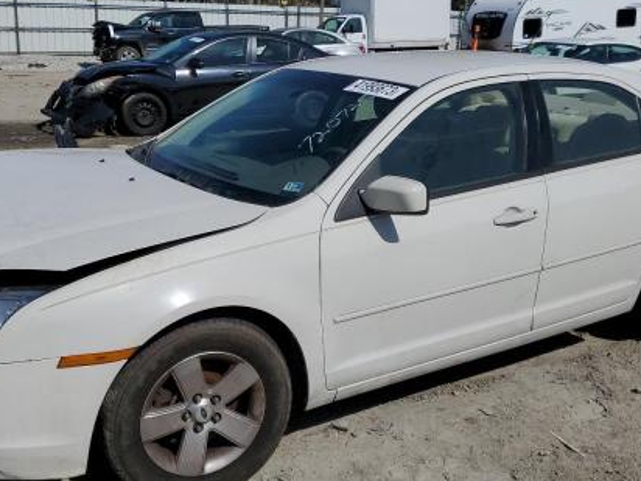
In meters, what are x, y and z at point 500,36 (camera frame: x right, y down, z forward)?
(5.22, -5.93, 23.47)

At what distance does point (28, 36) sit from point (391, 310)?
93.1 feet

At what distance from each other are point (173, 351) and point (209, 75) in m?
8.97

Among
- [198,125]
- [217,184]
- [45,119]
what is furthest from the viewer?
[45,119]

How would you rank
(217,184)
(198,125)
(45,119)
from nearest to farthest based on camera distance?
(217,184) → (198,125) → (45,119)

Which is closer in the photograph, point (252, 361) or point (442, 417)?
point (252, 361)

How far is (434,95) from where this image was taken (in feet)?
11.4

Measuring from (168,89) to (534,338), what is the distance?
8093mm

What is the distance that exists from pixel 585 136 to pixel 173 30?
21.7 metres

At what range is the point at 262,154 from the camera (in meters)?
3.54

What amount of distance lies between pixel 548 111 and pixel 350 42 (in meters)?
17.3

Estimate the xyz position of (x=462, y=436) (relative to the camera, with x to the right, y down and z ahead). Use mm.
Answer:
(614, 846, 3558)

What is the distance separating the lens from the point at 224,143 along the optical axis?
12.3ft

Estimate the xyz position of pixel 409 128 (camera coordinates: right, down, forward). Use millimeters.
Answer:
(373, -468, 3373)

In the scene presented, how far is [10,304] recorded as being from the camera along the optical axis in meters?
2.62

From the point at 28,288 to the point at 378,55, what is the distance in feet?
7.90

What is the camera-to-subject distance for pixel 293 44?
12.0 m

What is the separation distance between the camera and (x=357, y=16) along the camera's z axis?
2456 centimetres

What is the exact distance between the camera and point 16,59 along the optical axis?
26.3m

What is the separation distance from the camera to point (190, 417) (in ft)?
9.55

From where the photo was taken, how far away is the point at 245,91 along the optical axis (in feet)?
13.9

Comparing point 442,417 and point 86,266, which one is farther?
point 442,417

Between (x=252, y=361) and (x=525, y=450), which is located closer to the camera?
(x=252, y=361)
